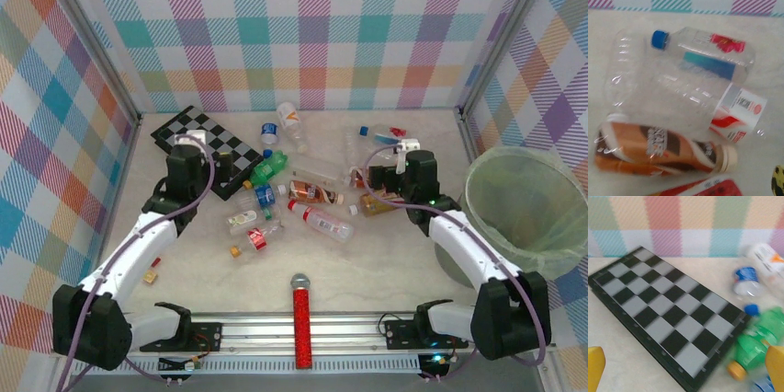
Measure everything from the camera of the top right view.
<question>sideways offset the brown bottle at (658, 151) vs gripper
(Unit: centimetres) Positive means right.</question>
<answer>-1.0</answer>
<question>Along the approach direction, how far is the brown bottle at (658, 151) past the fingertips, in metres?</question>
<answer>0.105</answer>
